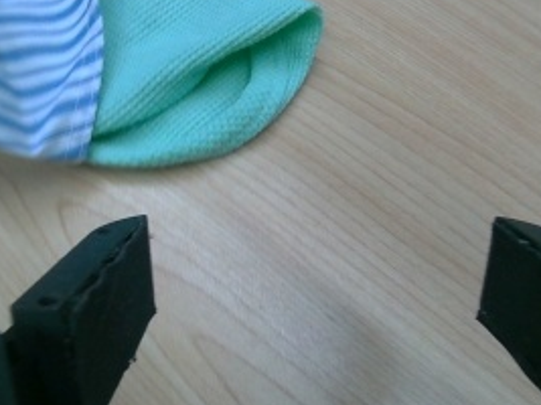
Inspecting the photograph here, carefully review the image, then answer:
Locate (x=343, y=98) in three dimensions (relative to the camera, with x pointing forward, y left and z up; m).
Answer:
(0.185, -0.031, 0.044)

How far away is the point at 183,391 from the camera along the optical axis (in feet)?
0.425

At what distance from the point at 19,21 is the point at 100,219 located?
0.257ft

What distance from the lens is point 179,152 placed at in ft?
0.532

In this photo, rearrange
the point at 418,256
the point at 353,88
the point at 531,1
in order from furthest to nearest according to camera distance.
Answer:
1. the point at 531,1
2. the point at 353,88
3. the point at 418,256

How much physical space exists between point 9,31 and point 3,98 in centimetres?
3.1

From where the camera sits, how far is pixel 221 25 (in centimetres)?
17.2

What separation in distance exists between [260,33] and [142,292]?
0.118 meters

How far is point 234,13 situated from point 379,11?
0.256 ft

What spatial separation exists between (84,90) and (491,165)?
0.514 feet

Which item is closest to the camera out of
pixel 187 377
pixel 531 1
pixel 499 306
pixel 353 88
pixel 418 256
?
pixel 499 306

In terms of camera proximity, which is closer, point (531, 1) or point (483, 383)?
point (483, 383)

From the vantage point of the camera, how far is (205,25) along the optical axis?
0.174 meters

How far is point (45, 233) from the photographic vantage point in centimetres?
14.9

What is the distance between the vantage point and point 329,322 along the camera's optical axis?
142 millimetres

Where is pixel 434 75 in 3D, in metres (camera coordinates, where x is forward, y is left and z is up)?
(0.195, -0.073, 0.056)

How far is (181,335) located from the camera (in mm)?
137

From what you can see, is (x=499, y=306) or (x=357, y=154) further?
(x=357, y=154)

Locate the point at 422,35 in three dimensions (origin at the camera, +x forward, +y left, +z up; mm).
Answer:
(206, -71, 78)

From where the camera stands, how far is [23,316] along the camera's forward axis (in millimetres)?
63

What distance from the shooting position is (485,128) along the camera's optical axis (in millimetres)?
183

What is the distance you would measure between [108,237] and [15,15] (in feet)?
0.399
